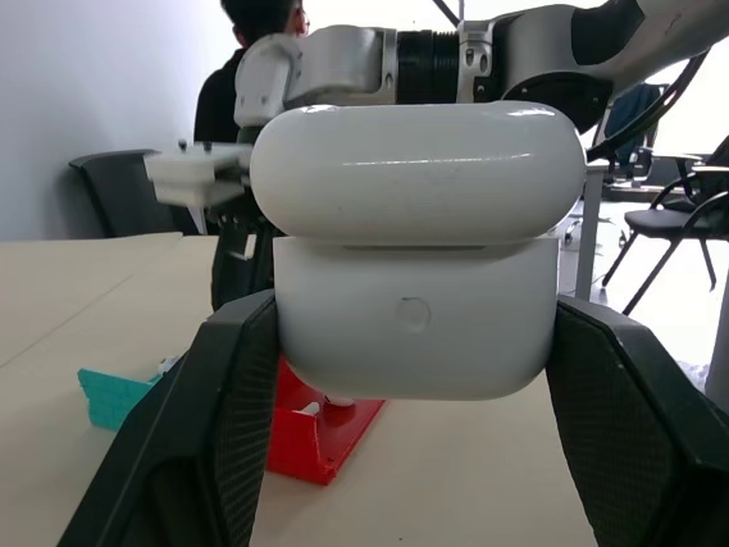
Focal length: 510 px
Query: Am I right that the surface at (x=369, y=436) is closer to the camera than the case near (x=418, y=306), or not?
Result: No
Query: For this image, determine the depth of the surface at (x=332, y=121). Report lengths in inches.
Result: 3.2 inches
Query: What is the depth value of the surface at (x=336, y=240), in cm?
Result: 8.4 centimeters
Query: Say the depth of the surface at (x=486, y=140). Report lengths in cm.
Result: 7.6 centimeters
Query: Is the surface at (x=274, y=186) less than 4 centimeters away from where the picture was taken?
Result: No
